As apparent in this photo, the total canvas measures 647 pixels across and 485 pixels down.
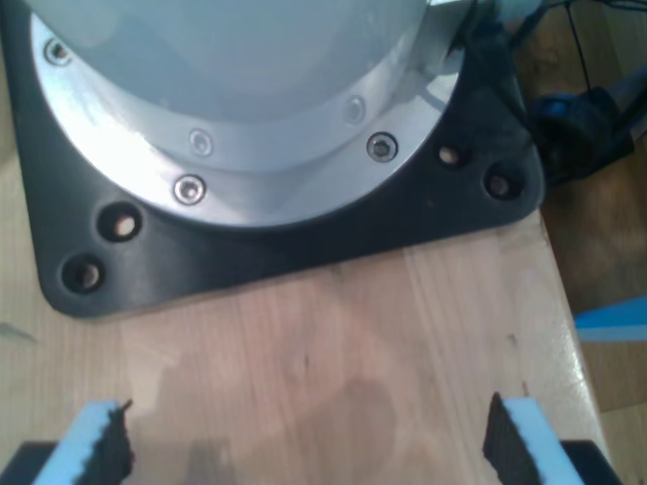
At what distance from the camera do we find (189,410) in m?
0.18

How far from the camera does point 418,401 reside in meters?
0.18

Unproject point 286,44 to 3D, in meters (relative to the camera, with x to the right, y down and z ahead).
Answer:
(-0.005, -0.026, 0.084)

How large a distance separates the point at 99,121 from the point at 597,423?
0.15m

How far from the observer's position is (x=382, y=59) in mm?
103

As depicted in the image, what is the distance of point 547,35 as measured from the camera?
39.60 inches

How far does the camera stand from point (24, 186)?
182 mm

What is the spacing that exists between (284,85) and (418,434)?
120 mm

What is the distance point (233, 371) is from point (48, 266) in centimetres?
6.0

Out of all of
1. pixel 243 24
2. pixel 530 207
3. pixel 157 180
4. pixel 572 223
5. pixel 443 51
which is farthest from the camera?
pixel 572 223

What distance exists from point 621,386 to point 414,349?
866 millimetres

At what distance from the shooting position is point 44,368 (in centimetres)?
17.8

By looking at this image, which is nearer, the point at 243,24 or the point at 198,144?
the point at 243,24

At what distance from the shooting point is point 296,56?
0.288 ft

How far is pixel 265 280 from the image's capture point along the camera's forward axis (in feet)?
0.60

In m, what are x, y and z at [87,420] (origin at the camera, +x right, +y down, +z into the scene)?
(-0.044, 0.033, 0.116)

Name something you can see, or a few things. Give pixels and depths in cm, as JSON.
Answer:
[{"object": "black plate", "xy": [302, 243], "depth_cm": 16.4}]

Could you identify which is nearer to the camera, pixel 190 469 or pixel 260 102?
pixel 260 102
